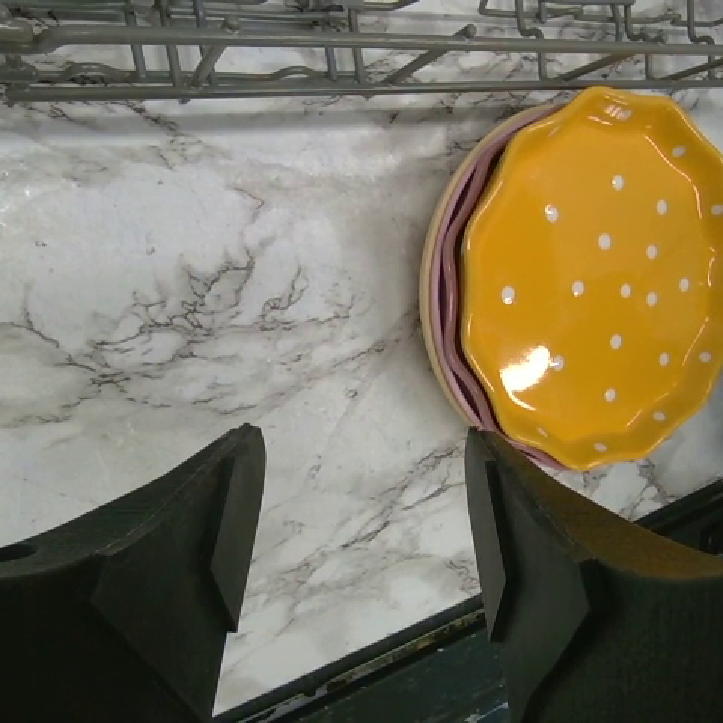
Pushing the rack at (x=35, y=48) to the orange plate at (x=604, y=249) moves it, in depth from the camera, farther
In this photo, the way the rack at (x=35, y=48) must go, left or right, to reach the orange plate at (x=604, y=249) is right.
Vertical direction of the rack at (x=35, y=48) from the orange plate at (x=604, y=249) in the frame: up
